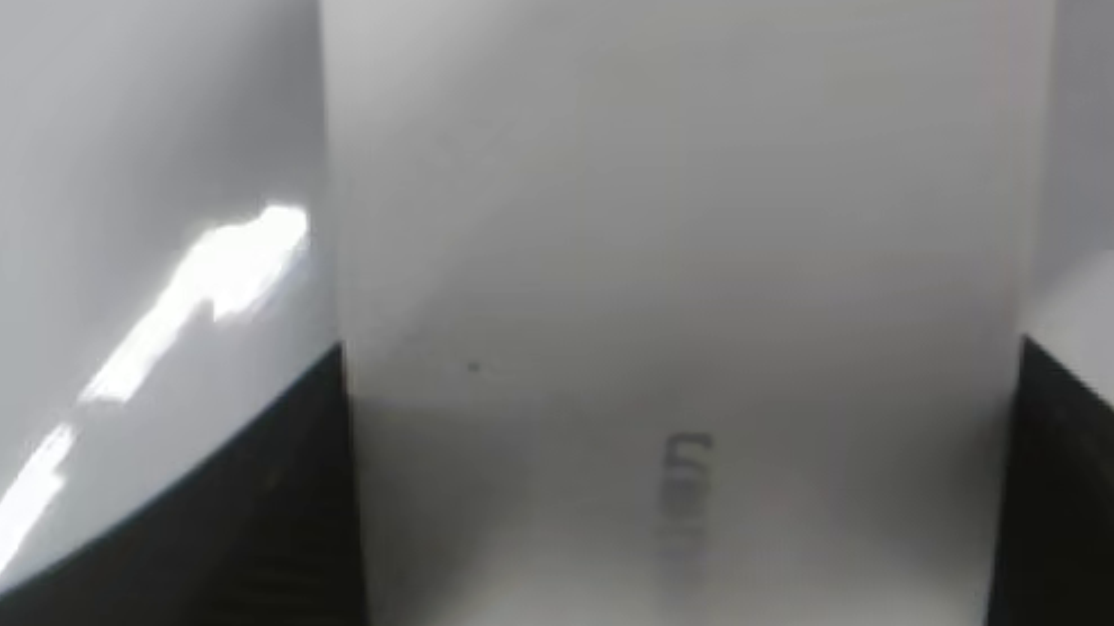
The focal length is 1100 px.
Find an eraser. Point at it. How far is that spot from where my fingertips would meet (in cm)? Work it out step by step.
Where the fingertips would meet: at (678, 404), depth ≈ 12.1 cm
Eraser: at (685, 79), depth ≈ 9.5 cm
Forward = object depth − fingertip depth = 9.5 − 12.1 = -2.6 cm
Right of the fingertips ≈ 0.1 cm
Down from the fingertips ≈ -3.3 cm
Distance = √(forward² + right² + down²) = √((-2.6)² + 0.1² + (-3.3)²) = 4.2 cm
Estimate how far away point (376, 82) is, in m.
0.09
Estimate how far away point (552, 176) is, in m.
0.10
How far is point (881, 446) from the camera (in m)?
0.10
